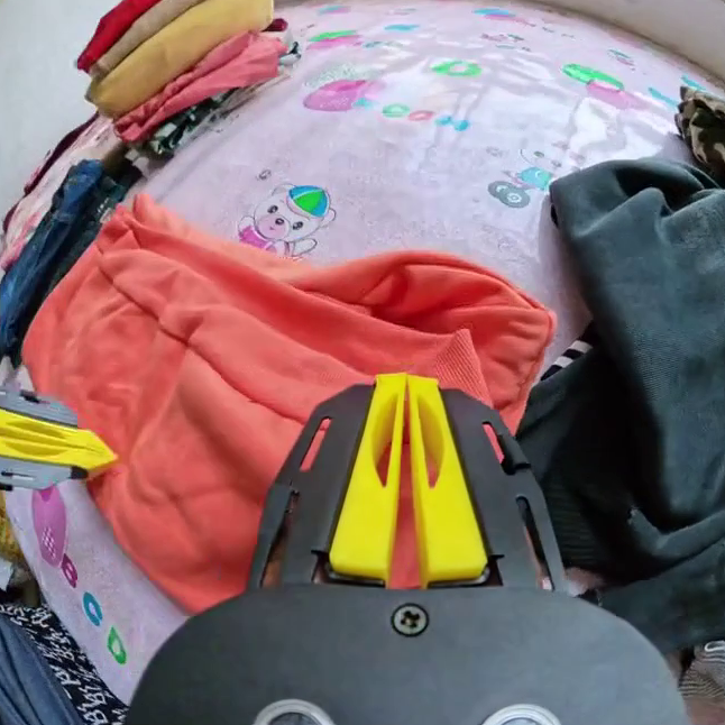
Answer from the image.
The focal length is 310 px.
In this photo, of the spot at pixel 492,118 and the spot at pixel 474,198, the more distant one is the spot at pixel 492,118.
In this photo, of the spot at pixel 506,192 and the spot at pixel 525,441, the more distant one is the spot at pixel 506,192.
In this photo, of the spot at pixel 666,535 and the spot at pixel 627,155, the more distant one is the spot at pixel 627,155.
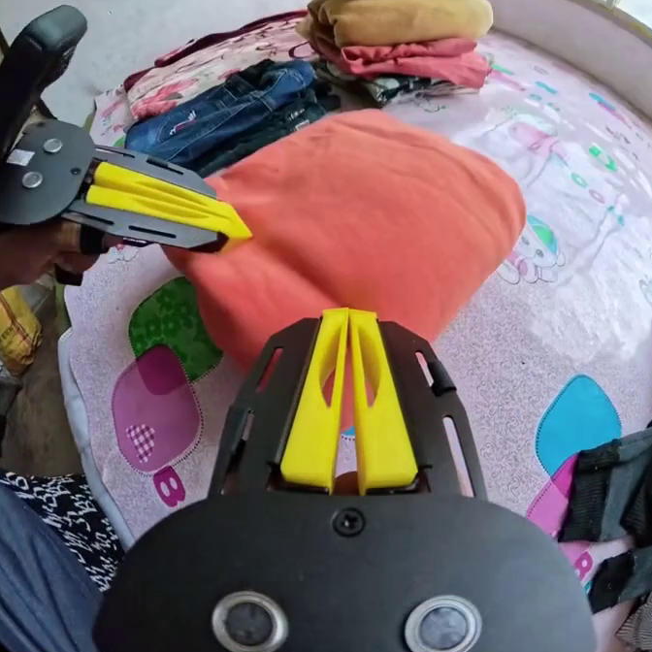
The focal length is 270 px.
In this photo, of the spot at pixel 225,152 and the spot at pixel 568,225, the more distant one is the spot at pixel 225,152.
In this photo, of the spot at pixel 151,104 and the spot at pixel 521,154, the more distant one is the spot at pixel 151,104.
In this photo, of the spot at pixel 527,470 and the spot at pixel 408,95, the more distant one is the spot at pixel 408,95.
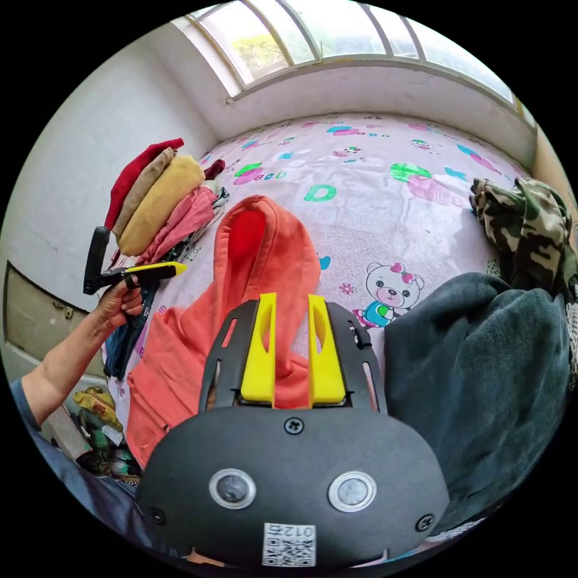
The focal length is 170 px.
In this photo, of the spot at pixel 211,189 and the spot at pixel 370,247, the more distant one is the spot at pixel 211,189.
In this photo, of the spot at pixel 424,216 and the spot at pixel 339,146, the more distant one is the spot at pixel 339,146.
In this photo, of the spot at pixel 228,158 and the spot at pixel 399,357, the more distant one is the spot at pixel 228,158.
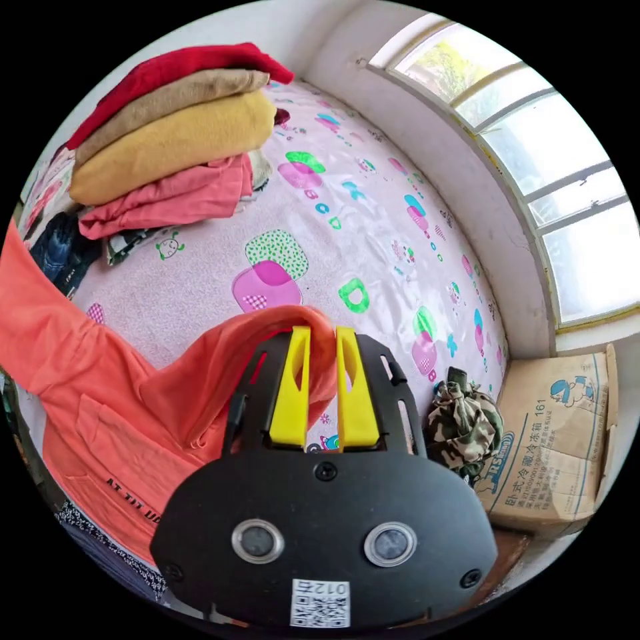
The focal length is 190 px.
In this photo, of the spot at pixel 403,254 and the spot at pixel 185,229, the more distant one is the spot at pixel 403,254.
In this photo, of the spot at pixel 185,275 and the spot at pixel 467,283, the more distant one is the spot at pixel 467,283.
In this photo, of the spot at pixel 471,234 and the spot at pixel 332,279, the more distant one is the spot at pixel 471,234.
